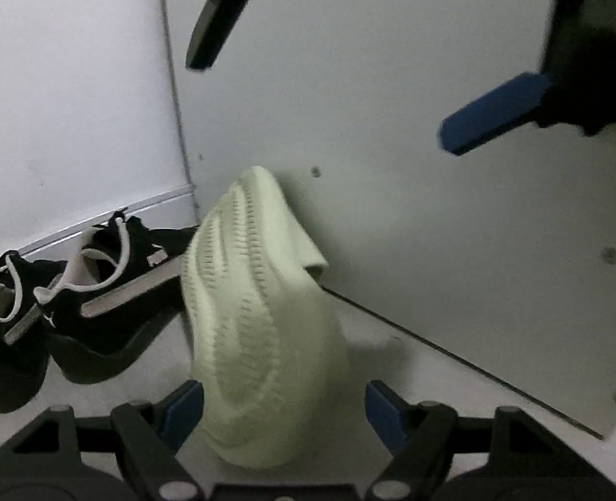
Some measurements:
Depth check: is the white side panel at pixel (498,250) in front of the surface at (468,333) from the camera's point of view? Answer in JSON. -> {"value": true}
dist the surface at (20,236) to the white side panel at pixel (498,250) (centimeters)? Answer in JSON. -> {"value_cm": 50.9}
How far off is the surface at (302,448) from whoever took this picture (centimeters)? Answer in JSON. -> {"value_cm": 17.1}
